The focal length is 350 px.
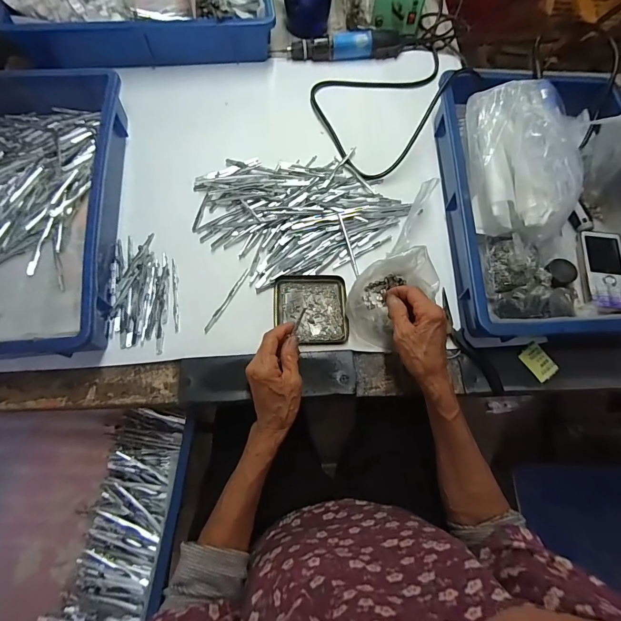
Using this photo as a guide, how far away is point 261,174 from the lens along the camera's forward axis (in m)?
0.55

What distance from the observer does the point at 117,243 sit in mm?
497

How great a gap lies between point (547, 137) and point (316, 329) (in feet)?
1.25

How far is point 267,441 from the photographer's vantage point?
37.9cm

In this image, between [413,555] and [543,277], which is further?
[543,277]

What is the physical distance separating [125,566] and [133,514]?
0.07 metres

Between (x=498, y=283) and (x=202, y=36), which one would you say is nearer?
(x=498, y=283)

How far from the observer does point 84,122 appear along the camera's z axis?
55.5cm

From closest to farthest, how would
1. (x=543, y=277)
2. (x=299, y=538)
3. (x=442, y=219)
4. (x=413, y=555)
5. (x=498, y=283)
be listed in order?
(x=413, y=555), (x=299, y=538), (x=543, y=277), (x=498, y=283), (x=442, y=219)

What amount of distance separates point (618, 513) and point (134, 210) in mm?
1338

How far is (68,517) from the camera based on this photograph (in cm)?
54.5

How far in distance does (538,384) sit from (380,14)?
72.4 cm

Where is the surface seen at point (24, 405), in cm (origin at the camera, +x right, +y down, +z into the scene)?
(-34.2, 11.3, 41.9)

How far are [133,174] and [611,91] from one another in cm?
79.3

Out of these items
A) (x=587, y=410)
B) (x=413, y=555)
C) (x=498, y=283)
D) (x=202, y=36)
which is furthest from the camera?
(x=587, y=410)

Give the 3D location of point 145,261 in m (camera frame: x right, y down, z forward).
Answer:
(-0.228, -0.067, 0.484)

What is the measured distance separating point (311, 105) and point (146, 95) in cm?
28.7

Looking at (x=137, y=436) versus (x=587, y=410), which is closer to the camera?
(x=137, y=436)

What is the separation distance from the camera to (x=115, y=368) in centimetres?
44.2

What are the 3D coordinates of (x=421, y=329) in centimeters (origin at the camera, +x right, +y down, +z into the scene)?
(11.8, 2.0, 37.1)

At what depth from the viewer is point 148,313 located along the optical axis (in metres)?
0.46

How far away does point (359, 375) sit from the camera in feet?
1.48

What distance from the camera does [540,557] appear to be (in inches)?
12.48
